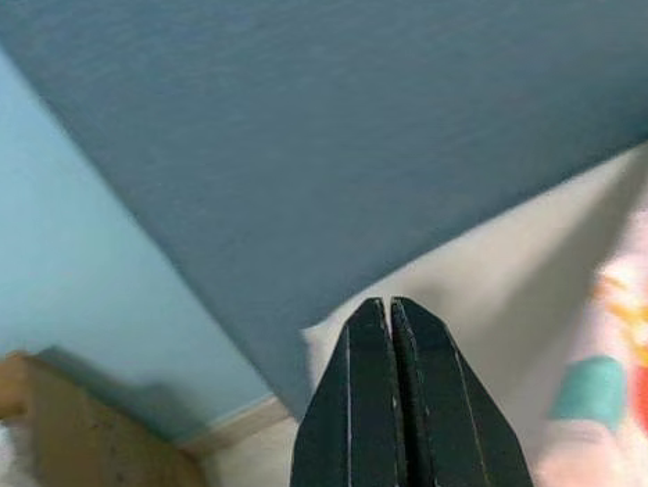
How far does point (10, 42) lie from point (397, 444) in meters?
0.300

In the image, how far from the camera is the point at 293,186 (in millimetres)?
401

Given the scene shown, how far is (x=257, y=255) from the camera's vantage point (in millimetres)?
427

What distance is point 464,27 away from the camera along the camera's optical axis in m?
0.378

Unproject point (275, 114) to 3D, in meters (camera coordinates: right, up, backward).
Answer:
(-0.031, 0.083, -0.360)

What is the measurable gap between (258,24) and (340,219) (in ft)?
0.543

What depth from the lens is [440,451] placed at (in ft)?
0.225

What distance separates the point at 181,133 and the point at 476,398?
0.302m

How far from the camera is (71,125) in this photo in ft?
1.051

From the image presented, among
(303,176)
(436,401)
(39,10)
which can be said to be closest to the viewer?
(436,401)

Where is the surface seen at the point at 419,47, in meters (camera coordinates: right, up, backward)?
(0.064, 0.130, -0.373)

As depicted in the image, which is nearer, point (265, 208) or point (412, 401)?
point (412, 401)

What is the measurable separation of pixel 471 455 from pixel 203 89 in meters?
0.303

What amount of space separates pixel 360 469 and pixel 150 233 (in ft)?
1.114

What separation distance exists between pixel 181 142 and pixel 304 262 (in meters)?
0.147

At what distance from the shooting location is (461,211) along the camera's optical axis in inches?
19.22

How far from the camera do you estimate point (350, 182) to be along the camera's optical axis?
41.8cm

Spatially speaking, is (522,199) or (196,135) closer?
(196,135)

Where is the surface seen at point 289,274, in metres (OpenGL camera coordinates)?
(-0.028, -0.024, -0.452)

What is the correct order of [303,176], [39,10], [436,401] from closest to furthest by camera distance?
[436,401] → [39,10] → [303,176]

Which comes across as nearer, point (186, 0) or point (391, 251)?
point (186, 0)

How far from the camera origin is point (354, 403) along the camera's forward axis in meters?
0.075

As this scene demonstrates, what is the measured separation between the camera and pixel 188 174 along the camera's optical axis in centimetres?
36.5
